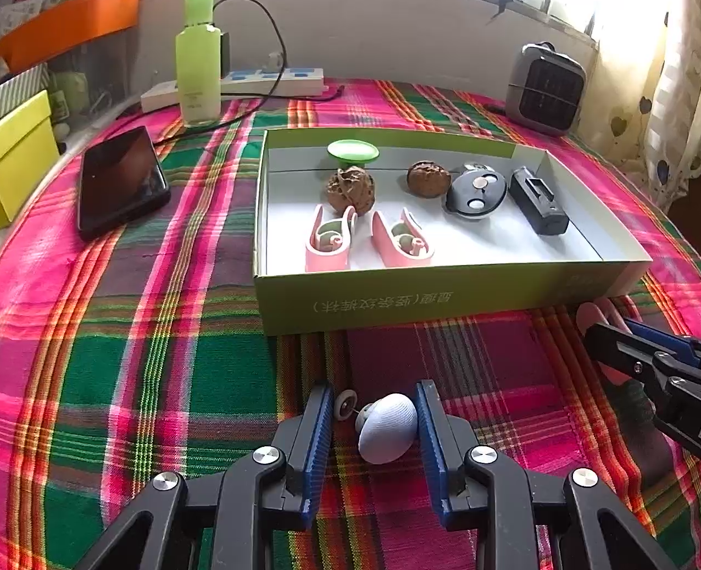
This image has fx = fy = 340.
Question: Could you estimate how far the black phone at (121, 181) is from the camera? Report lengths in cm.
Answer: 20.8 centimeters.

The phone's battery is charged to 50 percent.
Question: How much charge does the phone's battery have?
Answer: 50 percent

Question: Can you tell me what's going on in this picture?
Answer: A gripper is poised around a small whitish rounded object on a colourful plaid tablecloth, in front of a shallow box holding walnuts, pink clips and other small items.

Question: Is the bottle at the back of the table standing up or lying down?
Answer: The bottle is standing upright.

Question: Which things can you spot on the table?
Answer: A box, walnuts, pink clips, a phone, a bottle, a power strip and some small gadgets

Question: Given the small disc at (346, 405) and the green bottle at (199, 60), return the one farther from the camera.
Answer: The green bottle.

